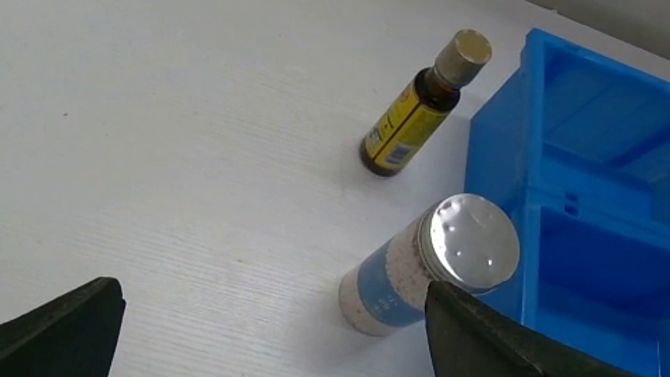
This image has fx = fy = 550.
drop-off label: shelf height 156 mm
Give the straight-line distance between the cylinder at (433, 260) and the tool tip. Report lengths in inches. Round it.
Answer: Approximately 7 inches
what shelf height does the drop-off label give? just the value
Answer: 156 mm
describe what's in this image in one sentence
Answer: A small dark bottle with a yellow label and a larger container with a shiny silver lid stand on a white surface next to blue plastic bins, with two black gripper fingers at the bottom edge.
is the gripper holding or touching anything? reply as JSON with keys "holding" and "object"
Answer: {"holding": false, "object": null}
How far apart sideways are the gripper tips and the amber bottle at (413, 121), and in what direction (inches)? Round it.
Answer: Right by 4 inches
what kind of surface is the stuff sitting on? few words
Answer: a white, tabletop-like surface
